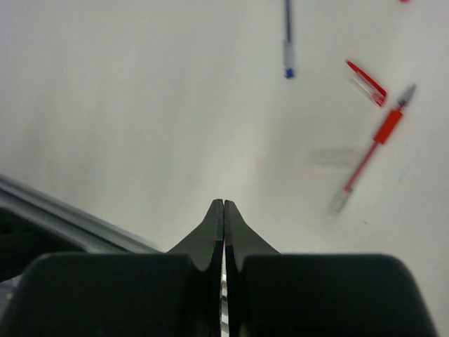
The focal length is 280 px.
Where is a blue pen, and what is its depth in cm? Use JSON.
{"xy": [289, 55], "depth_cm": 26.5}
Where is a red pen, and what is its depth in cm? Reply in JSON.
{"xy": [395, 115], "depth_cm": 23.2}
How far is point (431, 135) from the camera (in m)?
0.23
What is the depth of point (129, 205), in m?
0.35
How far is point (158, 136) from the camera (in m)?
0.33
